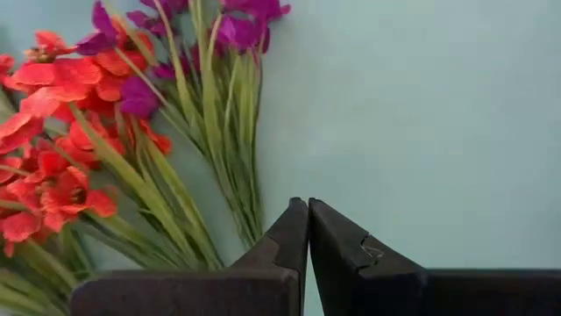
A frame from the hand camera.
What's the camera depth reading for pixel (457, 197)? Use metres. 0.218 m
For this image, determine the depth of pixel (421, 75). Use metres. 0.206 m
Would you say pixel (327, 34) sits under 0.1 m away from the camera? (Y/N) N
